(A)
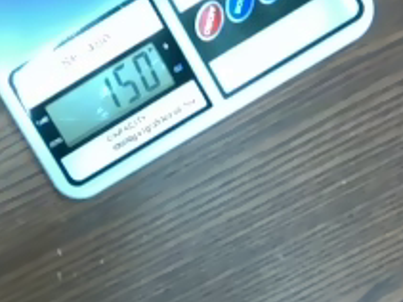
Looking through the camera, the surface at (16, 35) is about 24.9 cm away.
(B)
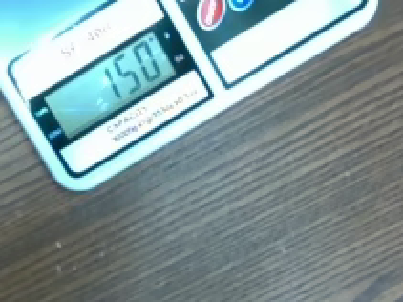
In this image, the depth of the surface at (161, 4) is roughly 25.8 cm.
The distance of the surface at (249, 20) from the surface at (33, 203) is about 11.9 cm.
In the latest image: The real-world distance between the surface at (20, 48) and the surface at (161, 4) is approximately 6.0 cm.
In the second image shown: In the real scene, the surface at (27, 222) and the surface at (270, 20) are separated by 13.3 cm, point to point.
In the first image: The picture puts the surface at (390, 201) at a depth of 29.7 cm.
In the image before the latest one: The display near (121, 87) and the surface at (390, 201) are 12.9 cm apart.
